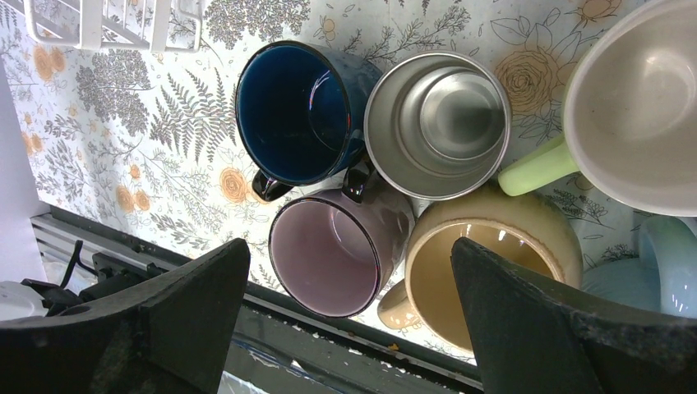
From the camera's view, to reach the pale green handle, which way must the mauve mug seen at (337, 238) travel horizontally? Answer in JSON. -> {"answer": "right"}
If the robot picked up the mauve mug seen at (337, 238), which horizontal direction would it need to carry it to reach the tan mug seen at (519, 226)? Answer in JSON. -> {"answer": "right"}
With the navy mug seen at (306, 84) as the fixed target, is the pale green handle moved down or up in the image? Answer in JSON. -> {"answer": "up"}
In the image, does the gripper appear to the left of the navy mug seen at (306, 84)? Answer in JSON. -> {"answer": false}
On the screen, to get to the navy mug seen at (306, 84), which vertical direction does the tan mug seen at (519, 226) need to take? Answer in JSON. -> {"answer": "up"}
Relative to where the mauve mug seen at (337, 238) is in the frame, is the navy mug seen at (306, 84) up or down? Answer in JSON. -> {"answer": "up"}
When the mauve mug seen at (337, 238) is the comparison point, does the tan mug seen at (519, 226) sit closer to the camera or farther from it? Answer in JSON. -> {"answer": "closer"}
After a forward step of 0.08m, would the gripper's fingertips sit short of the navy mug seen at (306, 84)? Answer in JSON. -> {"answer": true}
